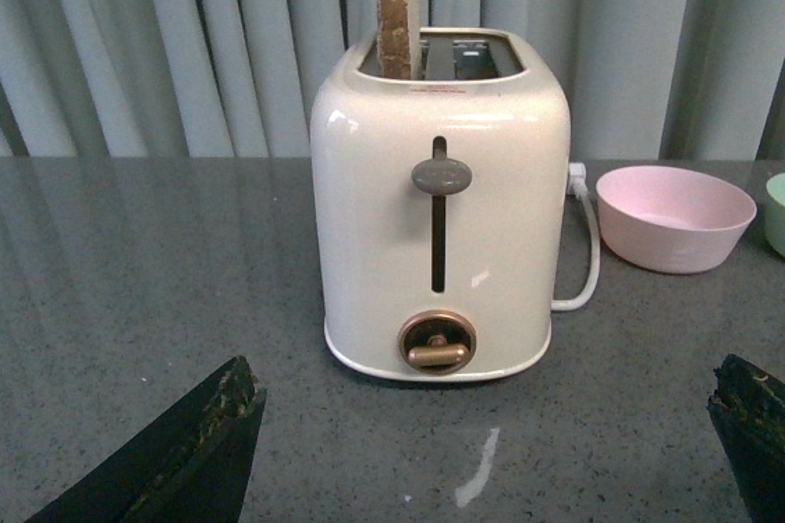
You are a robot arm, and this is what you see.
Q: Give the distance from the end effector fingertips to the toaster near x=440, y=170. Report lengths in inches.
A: 5.0
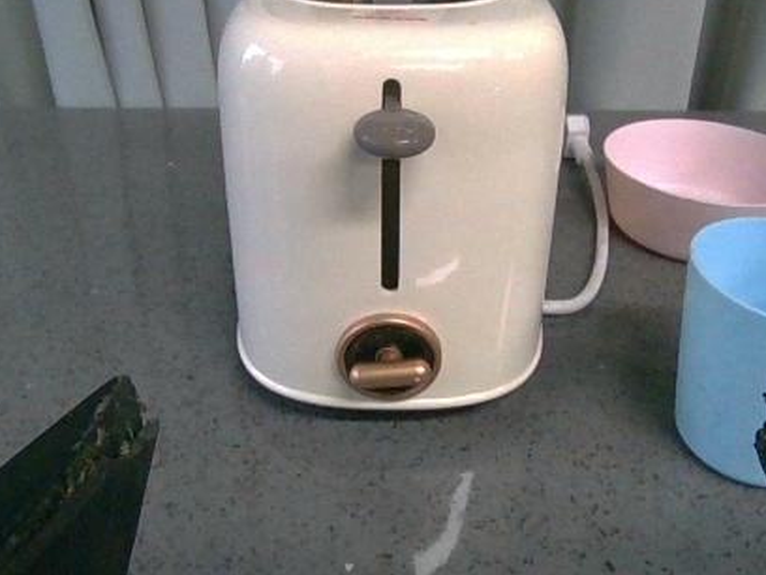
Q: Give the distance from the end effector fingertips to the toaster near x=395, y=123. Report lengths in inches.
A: 5.1
